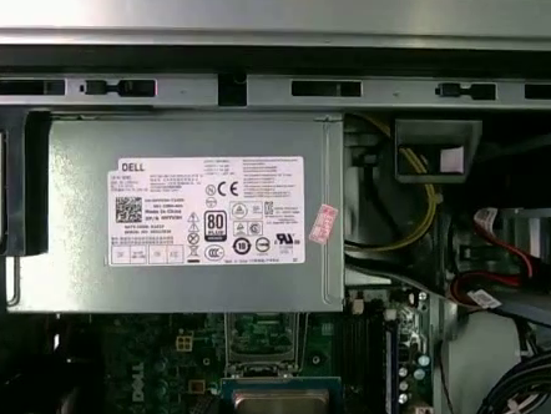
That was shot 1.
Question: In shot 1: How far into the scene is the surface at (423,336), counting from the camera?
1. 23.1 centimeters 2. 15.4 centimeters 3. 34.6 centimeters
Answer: 3

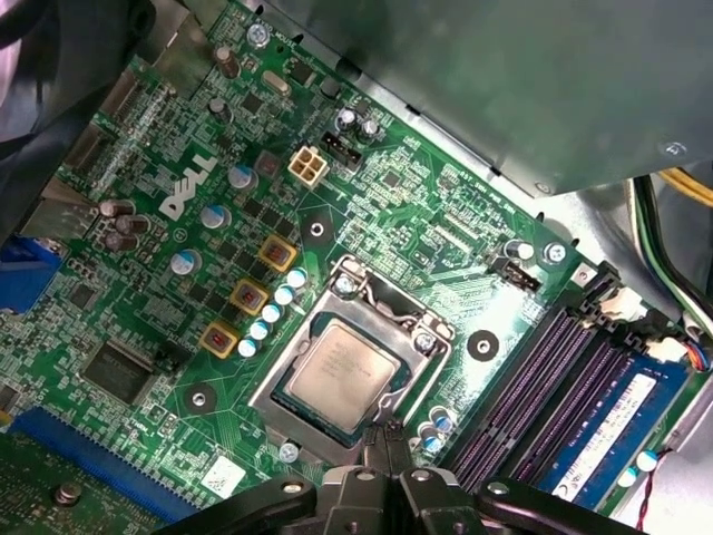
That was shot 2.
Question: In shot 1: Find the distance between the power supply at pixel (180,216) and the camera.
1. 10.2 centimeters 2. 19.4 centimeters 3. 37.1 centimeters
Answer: 2

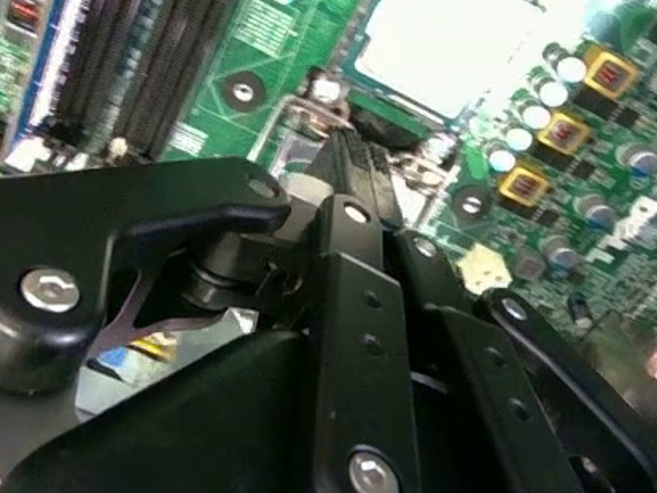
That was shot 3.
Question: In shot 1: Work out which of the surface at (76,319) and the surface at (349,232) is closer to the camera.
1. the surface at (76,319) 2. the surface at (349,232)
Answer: 1

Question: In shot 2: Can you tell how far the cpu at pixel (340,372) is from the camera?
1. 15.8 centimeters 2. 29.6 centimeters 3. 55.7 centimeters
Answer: 1

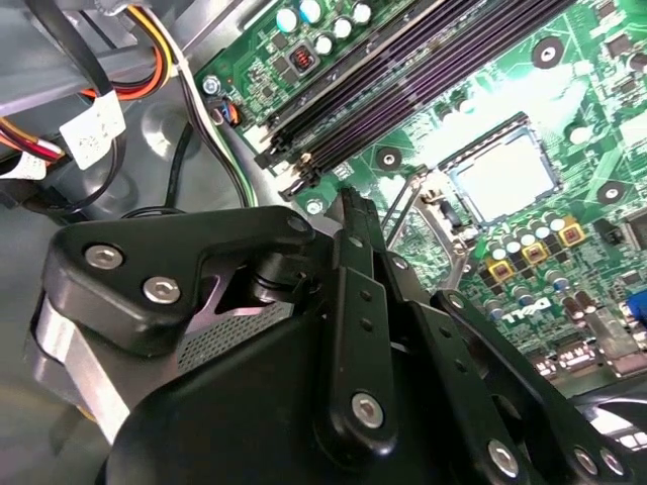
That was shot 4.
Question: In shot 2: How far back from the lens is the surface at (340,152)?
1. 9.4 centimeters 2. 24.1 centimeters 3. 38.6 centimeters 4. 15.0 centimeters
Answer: 4

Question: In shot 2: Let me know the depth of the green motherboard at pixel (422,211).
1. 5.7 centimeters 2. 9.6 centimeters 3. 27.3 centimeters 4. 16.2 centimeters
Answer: 4

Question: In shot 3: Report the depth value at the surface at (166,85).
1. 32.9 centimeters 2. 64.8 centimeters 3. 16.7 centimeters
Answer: 3

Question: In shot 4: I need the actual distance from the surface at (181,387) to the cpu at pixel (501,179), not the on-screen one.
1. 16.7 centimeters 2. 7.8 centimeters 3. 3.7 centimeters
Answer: 1

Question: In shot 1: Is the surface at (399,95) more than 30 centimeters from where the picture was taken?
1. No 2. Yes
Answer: 1

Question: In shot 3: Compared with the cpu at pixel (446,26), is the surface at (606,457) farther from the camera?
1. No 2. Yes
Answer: 1

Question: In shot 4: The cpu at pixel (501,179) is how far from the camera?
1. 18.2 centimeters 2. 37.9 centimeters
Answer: 1

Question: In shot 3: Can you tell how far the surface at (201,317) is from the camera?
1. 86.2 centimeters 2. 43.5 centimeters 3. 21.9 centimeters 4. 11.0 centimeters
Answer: 4

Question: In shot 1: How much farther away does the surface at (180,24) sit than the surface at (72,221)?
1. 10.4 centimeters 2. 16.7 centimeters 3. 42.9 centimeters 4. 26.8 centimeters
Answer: 2

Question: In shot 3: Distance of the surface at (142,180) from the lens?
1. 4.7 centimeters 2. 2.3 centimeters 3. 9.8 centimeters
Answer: 3

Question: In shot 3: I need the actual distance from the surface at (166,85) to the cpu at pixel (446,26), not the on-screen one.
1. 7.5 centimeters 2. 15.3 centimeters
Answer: 1

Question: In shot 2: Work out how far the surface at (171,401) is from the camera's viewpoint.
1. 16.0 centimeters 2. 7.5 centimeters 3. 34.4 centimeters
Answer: 1

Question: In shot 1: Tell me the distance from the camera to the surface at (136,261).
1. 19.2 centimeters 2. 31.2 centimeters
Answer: 1

